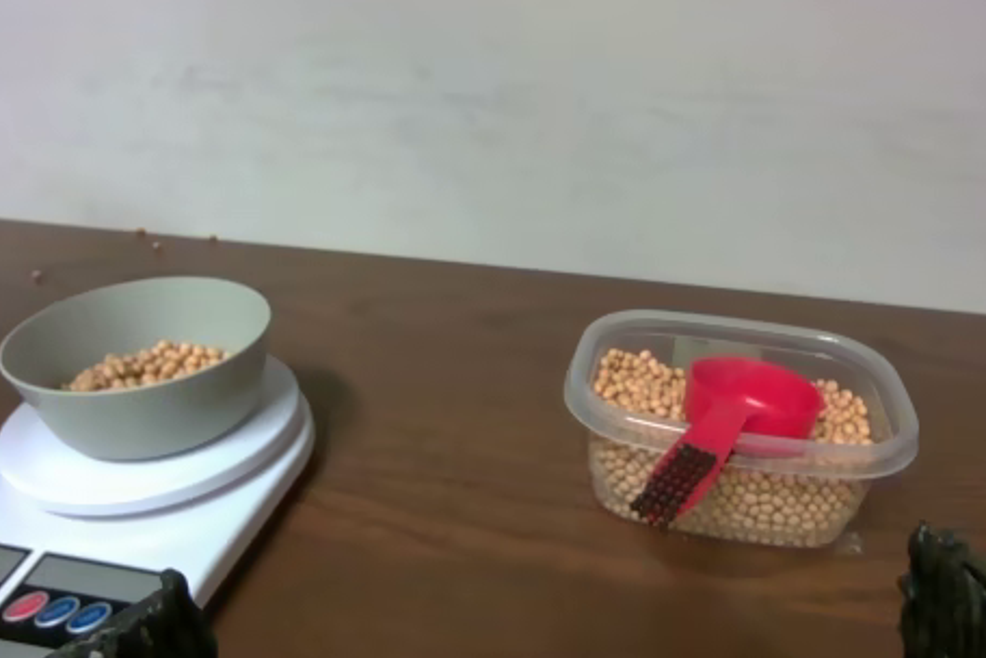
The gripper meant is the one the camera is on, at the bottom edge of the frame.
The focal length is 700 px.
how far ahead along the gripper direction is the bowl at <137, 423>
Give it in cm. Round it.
19 centimetres
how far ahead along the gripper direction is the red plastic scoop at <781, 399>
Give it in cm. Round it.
24 centimetres
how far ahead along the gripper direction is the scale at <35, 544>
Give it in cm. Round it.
17 centimetres
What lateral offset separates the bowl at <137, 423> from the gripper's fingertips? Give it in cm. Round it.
17 centimetres left
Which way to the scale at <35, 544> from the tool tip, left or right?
Left
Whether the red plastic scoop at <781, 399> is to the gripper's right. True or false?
True
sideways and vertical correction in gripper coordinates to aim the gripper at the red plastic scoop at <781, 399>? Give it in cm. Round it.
12 centimetres right; 8 centimetres down
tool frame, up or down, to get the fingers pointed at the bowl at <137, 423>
Down
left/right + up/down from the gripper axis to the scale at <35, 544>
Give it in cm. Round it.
22 centimetres left; 12 centimetres down
